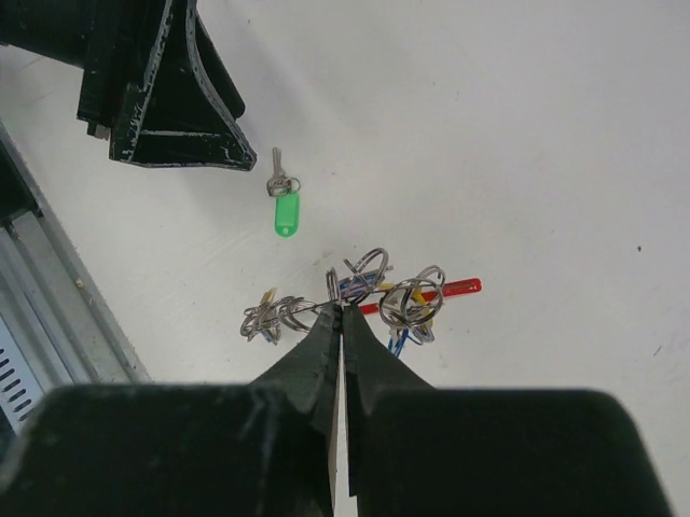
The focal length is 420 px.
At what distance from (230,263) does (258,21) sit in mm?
264

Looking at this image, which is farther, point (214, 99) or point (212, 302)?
point (212, 302)

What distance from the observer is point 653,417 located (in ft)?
1.278

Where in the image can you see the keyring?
(415,305)

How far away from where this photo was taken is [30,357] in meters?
0.390

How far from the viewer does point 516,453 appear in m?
0.031

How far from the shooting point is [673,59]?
17.61 inches

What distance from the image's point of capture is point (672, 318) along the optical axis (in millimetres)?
404

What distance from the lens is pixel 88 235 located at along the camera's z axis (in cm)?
40.7

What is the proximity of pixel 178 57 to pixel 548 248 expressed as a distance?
362 millimetres

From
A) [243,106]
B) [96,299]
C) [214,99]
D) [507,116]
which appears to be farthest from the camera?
[507,116]

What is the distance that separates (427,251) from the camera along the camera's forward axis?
410 millimetres

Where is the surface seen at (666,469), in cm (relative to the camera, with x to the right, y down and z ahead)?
(29.5, 19.1, 38.3)

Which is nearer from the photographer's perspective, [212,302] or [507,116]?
[212,302]

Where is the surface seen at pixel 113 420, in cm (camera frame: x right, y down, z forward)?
(-1.8, 1.2, 3.2)

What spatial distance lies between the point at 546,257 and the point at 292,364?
1.261ft

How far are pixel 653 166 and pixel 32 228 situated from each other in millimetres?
630

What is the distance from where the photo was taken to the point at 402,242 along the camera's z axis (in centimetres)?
41.1
